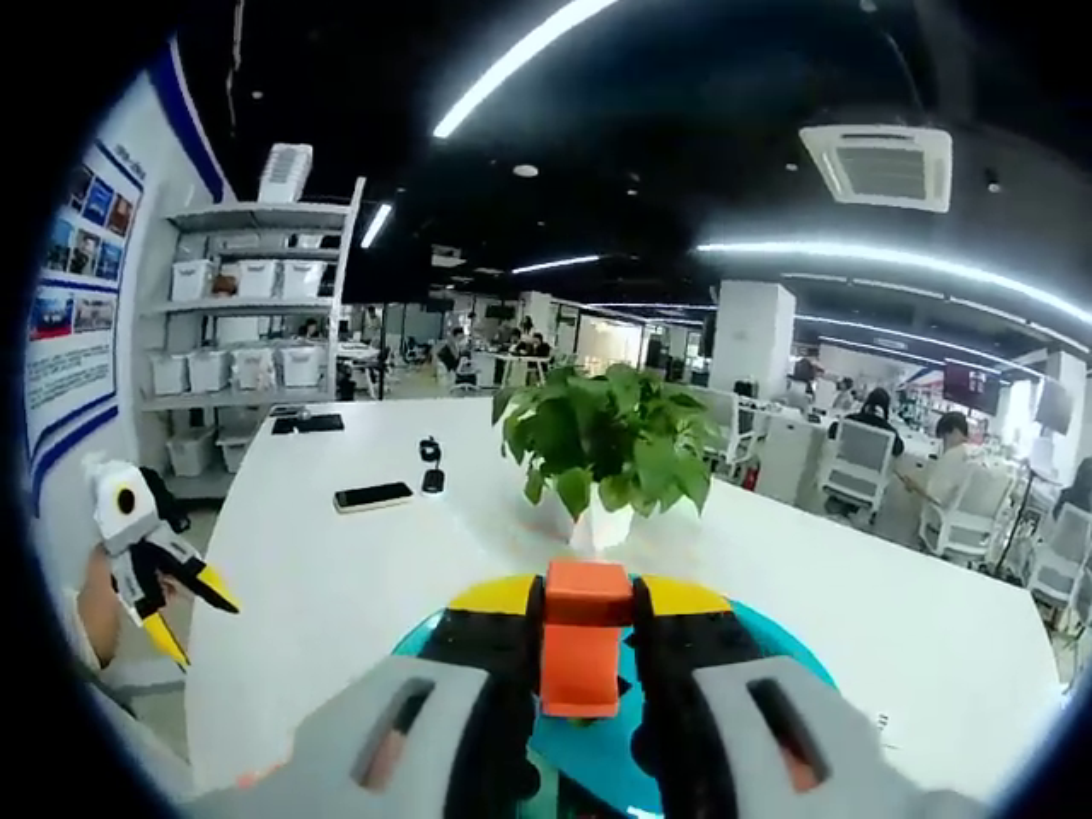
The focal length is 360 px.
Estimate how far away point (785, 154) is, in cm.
169.7
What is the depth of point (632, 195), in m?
3.065
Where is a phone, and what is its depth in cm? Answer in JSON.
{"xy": [381, 495], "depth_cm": 62.2}
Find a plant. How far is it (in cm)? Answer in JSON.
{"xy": [632, 434], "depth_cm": 50.7}
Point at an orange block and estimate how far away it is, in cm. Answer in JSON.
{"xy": [586, 592], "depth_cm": 10.8}
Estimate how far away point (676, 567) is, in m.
0.542
